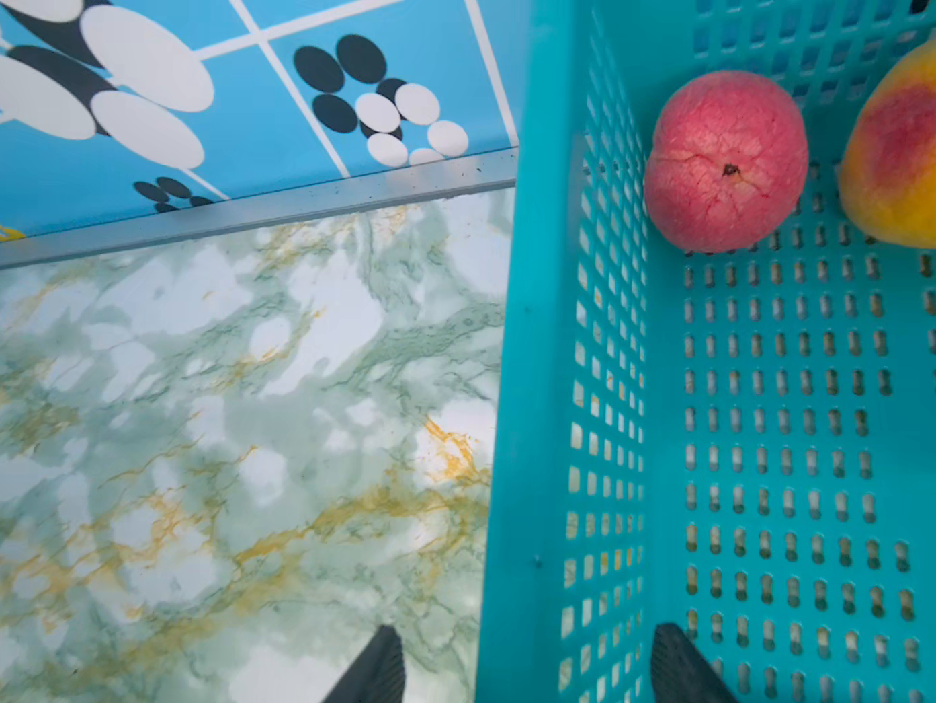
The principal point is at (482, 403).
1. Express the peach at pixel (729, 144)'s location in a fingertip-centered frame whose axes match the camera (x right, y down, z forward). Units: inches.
2.9, -5.2, 2.5
